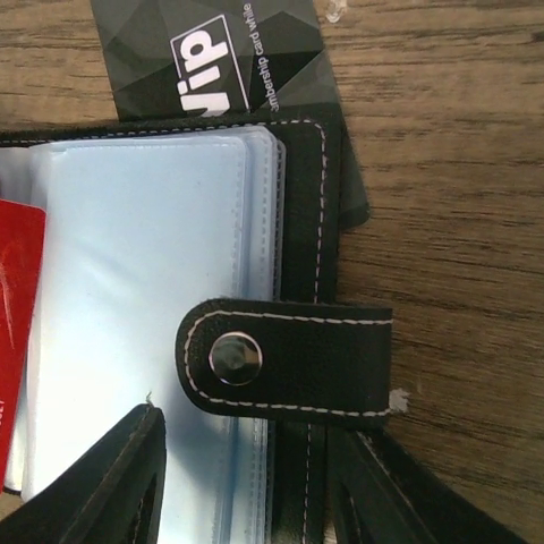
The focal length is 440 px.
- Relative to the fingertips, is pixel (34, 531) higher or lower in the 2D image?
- lower
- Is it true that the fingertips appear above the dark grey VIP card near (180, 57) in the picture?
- no
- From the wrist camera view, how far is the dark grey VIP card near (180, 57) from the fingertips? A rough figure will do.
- around 9cm
